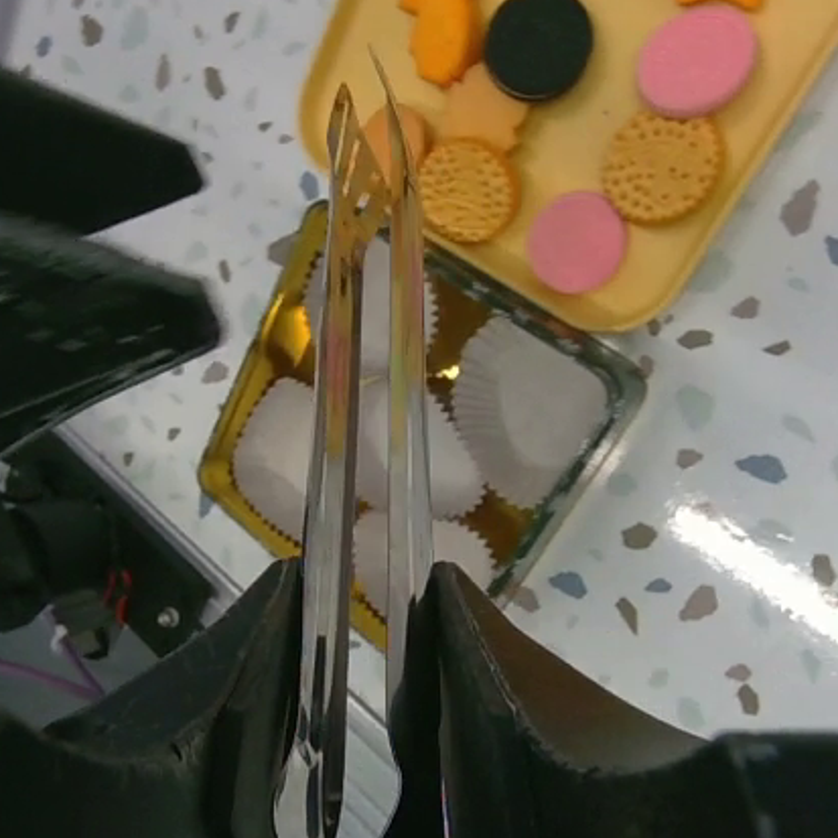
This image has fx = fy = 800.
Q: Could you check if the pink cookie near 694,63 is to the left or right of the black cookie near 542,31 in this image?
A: right
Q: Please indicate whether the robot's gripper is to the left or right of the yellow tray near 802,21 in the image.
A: left
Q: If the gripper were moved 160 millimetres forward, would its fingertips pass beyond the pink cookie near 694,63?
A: No
